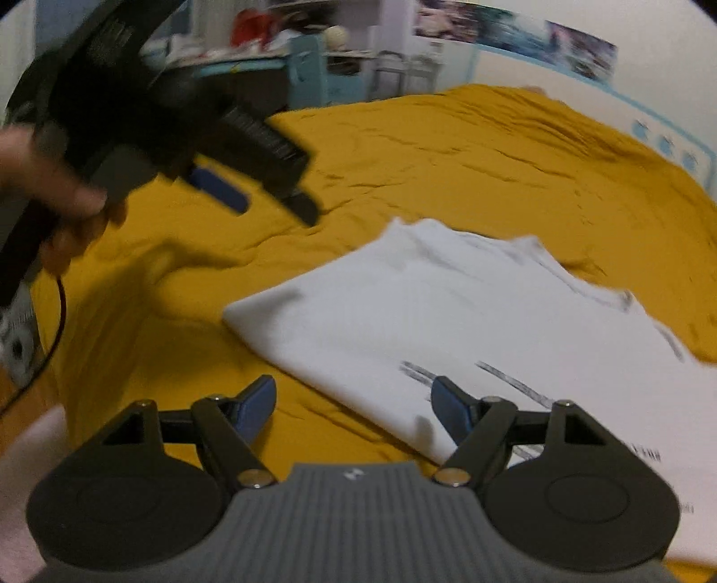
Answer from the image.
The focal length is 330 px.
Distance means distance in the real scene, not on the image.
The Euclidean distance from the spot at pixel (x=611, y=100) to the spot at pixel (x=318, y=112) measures 1564 mm.
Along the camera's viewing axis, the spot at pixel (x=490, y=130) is 1079 mm out.
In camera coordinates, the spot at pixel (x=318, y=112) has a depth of 818 mm.
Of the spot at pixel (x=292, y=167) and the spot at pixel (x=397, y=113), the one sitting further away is the spot at pixel (x=397, y=113).
